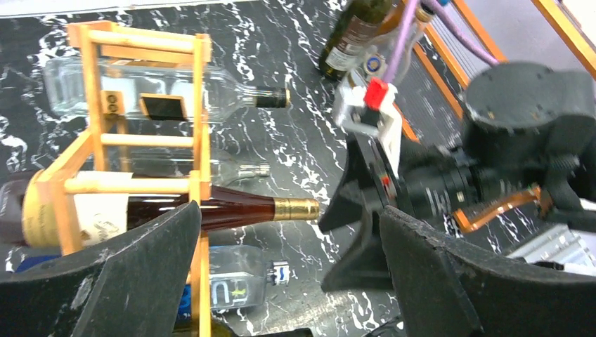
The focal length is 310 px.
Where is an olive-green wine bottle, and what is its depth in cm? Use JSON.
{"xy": [363, 15], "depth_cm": 50.2}
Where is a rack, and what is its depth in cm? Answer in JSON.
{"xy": [121, 42], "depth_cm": 29.7}
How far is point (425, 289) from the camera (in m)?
0.098
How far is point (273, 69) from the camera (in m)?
0.621
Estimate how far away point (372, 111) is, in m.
0.228
